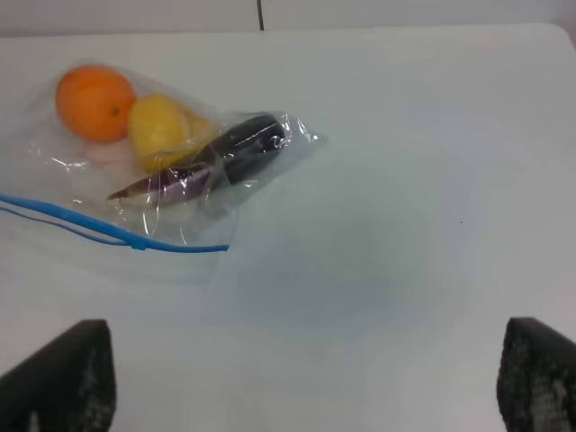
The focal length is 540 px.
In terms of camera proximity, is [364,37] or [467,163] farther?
[364,37]

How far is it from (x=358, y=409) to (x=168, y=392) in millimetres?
132

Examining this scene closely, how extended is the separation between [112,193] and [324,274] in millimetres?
219

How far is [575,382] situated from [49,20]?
0.724 meters

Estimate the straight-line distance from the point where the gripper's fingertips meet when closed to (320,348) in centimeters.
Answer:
28.2

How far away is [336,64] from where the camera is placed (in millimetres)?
621

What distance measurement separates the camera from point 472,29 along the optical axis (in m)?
0.647

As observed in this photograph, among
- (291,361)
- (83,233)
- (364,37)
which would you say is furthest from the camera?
(364,37)

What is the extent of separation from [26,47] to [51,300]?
0.400 metres

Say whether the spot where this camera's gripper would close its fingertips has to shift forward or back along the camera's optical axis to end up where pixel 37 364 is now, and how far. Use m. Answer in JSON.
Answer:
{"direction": "back", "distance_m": 0.023}

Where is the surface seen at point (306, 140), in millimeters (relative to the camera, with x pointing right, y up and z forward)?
(20, 79, 542)

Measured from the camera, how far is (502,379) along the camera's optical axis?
0.119m

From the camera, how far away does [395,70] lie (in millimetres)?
604

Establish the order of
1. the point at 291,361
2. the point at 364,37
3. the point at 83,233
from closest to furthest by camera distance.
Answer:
the point at 291,361, the point at 83,233, the point at 364,37

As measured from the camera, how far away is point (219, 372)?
0.389 m

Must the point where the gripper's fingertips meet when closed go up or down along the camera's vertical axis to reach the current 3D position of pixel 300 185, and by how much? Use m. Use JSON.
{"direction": "up", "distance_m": 0.062}

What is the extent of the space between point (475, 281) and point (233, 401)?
0.203 m

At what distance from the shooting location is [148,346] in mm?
407

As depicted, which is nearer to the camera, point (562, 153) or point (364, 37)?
point (562, 153)

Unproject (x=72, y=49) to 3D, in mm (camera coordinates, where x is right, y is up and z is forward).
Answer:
(-264, 210, 676)

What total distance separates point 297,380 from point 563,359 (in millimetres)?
300

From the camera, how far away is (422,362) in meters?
0.381

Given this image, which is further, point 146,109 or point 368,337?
point 146,109

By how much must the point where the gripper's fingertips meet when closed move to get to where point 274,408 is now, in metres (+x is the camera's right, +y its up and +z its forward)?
(-0.012, -0.097, 0.248)

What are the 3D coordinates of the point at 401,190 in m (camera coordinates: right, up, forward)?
(0.104, 0.026, 0.489)

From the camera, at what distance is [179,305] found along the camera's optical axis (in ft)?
1.408

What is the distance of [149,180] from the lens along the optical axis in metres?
0.506
